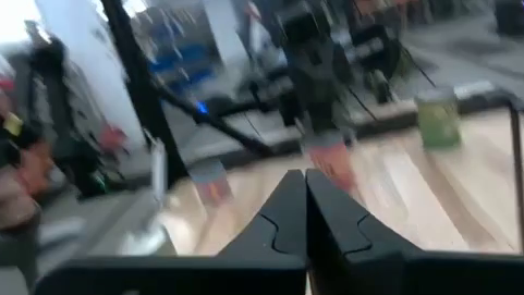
**What's the span of the green can near (x=437, y=102) along its longest direction, in metres? Leave out the unit.**
0.101

**What's the camera's distance to the green can near (x=437, y=102), in metres? Leave out the unit.**
0.592

**Do you know how wide the green can near (x=437, y=102) is, in metres? Leave out the unit.**
0.064

